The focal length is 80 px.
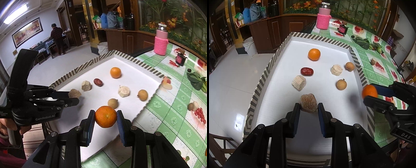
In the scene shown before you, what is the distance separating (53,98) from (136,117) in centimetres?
19.9

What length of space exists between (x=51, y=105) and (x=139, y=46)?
1533 millimetres

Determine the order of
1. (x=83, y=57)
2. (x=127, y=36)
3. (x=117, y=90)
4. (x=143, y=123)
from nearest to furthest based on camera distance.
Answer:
1. (x=143, y=123)
2. (x=117, y=90)
3. (x=127, y=36)
4. (x=83, y=57)

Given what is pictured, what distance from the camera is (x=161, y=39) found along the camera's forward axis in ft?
1.037

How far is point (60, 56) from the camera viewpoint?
9.337 feet

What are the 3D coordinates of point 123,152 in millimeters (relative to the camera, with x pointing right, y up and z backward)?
(39, -133, -120)

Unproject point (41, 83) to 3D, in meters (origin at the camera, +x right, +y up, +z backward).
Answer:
(-1.642, 0.052, -1.769)

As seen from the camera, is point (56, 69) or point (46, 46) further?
point (46, 46)

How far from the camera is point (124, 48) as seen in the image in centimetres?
140.0

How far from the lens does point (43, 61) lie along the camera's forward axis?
3.036 metres

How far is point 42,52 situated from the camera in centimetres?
281.4

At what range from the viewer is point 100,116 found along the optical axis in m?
0.105

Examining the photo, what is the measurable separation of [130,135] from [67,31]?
436.1cm

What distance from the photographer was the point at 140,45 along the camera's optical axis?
4.100 feet

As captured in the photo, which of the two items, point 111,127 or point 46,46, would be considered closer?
point 111,127

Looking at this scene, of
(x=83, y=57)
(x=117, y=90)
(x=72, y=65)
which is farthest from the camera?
(x=83, y=57)

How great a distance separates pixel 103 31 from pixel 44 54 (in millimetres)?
2948

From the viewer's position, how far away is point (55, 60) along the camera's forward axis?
265.5 centimetres

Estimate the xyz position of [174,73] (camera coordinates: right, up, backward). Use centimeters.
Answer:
(30.0, 5.4, -26.1)

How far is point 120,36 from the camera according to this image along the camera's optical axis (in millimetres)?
1269

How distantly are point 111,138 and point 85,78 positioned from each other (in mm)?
201

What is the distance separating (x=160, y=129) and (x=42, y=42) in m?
5.165

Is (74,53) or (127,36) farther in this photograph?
(74,53)
